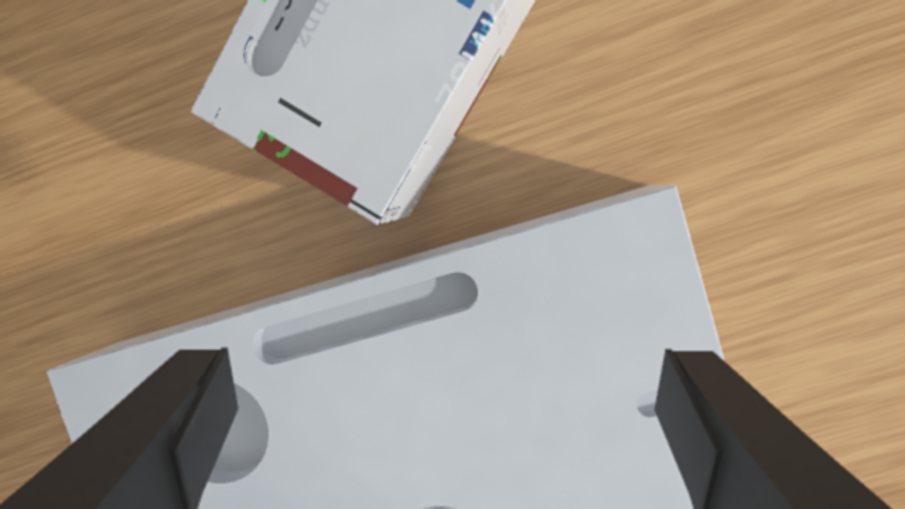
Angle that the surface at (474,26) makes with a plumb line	90°
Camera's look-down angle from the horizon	82°
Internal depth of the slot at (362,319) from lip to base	0.3 in
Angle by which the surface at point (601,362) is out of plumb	90°
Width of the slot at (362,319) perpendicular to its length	0.5 in
